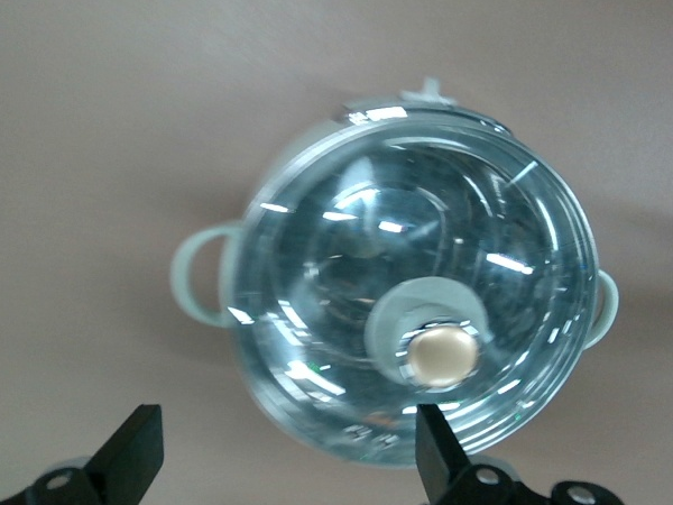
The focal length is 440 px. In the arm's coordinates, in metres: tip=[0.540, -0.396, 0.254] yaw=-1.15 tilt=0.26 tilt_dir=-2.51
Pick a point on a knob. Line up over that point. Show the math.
Knob: pixel (443, 355)
Spot straight below the gripper: (290, 226)
Error right in the picture ≈ 0.080 m
Error up in the picture ≈ -0.016 m
Picture right, in the arm's axes = (cos(yaw), sin(yaw)) = (cos(-1.15), sin(-1.15)) = (0.408, -0.913)
Picture up, in the arm's axes = (-sin(yaw), cos(yaw)) = (0.913, 0.408)
Move = error right × picture right + error up × picture up = 0.080 × (0.408, -0.913) + (-0.016) × (0.913, 0.408) = (0.018, -0.080) m
New position = tip + move = (0.540, -0.396) + (0.018, -0.080) = (0.558, -0.476) m
Length of the move = √(0.018² + (-0.080)²) = 0.082 m
Already lined up (within 0.02 m)? 0.082 ≥ 0.02, so no
